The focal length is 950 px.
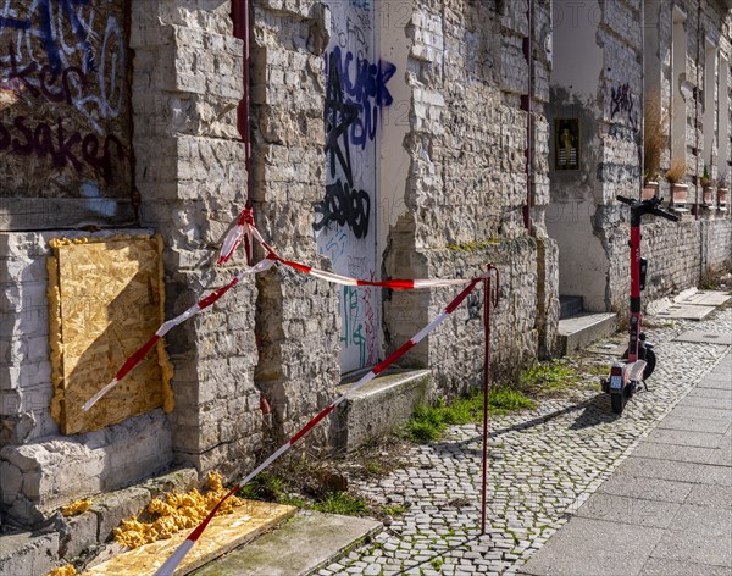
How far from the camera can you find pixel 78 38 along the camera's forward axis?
15.2ft

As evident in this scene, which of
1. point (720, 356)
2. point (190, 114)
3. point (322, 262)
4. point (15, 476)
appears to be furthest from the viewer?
point (720, 356)

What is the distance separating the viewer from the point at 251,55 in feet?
18.1

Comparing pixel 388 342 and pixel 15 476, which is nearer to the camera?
pixel 15 476

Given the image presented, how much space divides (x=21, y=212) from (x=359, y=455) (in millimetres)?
2798

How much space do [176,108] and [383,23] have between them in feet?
9.83

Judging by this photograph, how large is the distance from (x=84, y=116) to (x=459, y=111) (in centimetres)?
418

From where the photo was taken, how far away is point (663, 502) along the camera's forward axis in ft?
17.8

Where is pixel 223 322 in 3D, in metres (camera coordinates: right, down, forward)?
(-0.77, 0.19, 5.19)

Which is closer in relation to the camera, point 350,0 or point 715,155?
point 350,0

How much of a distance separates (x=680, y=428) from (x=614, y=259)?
18.4 feet

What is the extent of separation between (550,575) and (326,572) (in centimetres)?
103

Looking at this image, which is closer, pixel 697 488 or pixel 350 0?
pixel 697 488

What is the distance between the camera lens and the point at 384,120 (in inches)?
296

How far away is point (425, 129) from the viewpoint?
760cm

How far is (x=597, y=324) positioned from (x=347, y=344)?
515 centimetres

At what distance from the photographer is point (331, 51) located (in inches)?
269

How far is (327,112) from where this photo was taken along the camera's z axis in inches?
268

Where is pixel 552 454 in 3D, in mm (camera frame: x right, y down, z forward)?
(1271, 1137, 6500)

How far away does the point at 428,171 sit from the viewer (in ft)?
25.1

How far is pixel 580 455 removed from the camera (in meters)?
6.47

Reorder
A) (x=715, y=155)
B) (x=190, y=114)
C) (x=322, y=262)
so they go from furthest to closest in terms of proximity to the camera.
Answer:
(x=715, y=155) → (x=322, y=262) → (x=190, y=114)

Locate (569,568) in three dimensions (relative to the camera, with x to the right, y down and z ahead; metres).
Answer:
(0.95, 1.31, 4.45)
